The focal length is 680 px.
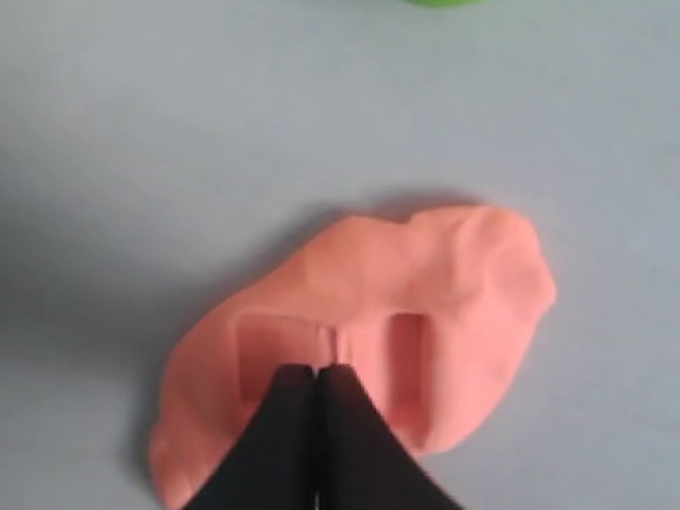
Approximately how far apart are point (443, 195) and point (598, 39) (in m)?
0.038

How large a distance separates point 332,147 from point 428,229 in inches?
0.95

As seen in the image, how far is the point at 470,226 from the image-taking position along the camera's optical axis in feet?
0.413

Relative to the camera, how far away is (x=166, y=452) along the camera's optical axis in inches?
5.58

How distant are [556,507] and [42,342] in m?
0.112

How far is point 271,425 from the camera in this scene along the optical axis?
0.094m

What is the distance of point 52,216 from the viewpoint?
0.139 m

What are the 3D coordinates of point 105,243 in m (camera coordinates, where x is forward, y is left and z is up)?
(0.139, 0.048, 0.002)

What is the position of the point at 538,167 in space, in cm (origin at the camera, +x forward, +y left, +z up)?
(12.9, -3.7, 1.6)

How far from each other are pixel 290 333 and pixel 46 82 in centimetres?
6.9

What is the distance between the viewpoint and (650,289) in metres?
0.132

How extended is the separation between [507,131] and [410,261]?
0.030m

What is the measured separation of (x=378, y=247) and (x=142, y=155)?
50 millimetres

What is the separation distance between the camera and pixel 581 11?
0.400 feet

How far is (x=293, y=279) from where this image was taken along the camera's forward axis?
0.131 m

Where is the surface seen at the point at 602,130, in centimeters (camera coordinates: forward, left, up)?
(12.6, -4.7, 2.3)

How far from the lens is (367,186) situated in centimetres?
13.2

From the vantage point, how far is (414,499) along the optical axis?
3.01 inches
